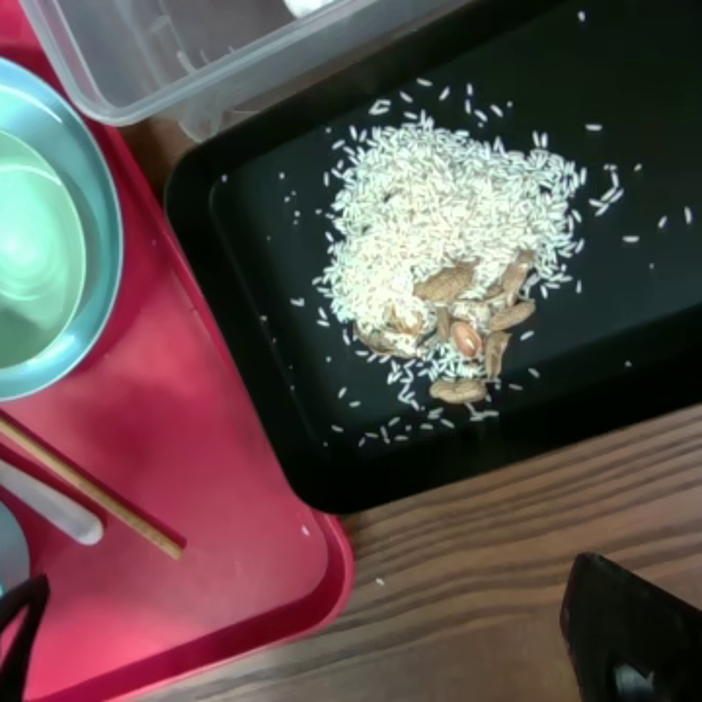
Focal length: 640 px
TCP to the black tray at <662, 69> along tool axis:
225 mm
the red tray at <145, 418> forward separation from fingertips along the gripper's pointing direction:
239 mm
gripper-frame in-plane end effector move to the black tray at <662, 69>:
right by 172 mm, up by 69 mm
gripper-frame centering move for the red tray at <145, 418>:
left by 66 mm, down by 114 mm
